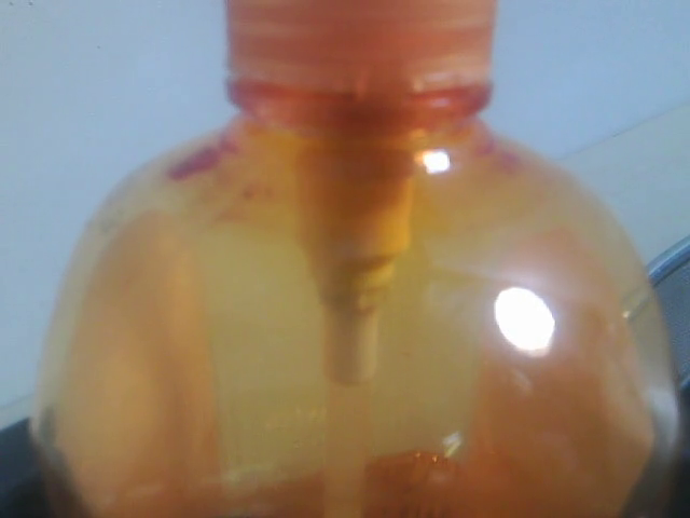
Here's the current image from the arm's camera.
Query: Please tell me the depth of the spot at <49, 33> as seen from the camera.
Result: 34.5 cm
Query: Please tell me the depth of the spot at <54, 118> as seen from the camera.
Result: 37.1 cm
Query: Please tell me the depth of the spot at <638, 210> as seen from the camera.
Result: 35.1 cm
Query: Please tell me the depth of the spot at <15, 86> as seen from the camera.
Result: 35.9 cm
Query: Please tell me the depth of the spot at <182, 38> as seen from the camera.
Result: 35.4 cm
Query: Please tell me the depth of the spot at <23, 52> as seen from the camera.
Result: 34.9 cm
